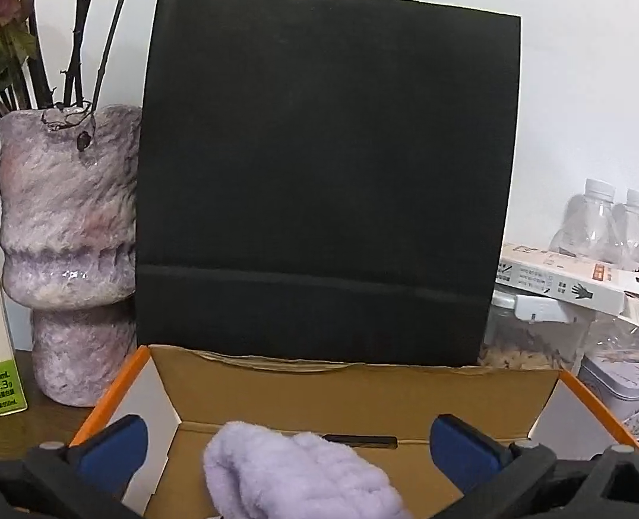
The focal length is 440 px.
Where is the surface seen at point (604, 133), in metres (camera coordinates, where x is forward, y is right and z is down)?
(0.386, 0.303, -0.141)

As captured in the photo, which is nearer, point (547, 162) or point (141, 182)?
point (141, 182)

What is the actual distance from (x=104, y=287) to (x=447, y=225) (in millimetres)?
241

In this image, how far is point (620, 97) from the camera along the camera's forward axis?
0.38 metres

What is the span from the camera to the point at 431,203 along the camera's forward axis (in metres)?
0.28

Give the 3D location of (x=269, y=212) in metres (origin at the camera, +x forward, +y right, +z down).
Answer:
(0.288, -0.032, -0.031)

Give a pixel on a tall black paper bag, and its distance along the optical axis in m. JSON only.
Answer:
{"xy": [328, 169], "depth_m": 0.282}

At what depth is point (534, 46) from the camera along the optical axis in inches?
14.36

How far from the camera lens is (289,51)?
26.5 cm

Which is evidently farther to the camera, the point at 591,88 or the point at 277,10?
the point at 591,88

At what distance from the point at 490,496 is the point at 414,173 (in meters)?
0.23

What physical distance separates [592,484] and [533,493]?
0.01m

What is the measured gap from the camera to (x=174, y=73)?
0.27 meters

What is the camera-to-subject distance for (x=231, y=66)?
266mm

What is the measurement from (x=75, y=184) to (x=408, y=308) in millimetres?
243

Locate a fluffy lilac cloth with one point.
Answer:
[304,484]

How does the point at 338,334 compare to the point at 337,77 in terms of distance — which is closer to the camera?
the point at 337,77

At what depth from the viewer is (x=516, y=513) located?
70 millimetres

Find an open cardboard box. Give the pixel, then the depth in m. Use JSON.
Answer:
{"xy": [351, 395], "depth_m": 0.306}

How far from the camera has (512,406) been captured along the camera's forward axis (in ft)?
1.03
